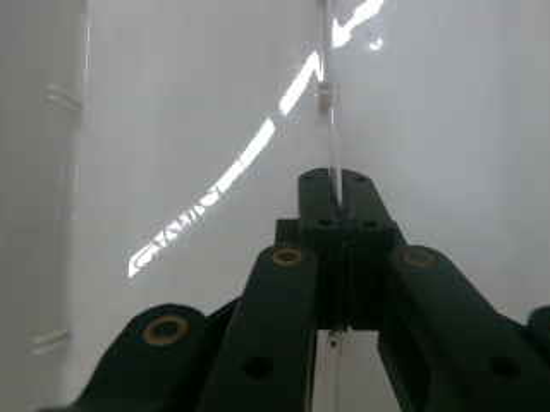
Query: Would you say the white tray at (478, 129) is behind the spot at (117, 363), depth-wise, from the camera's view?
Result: yes
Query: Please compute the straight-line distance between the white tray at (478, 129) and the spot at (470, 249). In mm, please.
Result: 55 mm
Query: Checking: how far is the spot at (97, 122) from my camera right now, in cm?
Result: 18.9 cm
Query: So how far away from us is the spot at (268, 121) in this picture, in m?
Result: 0.176 m
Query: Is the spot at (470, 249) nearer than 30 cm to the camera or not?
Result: yes
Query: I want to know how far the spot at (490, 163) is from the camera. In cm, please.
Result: 16.1 cm
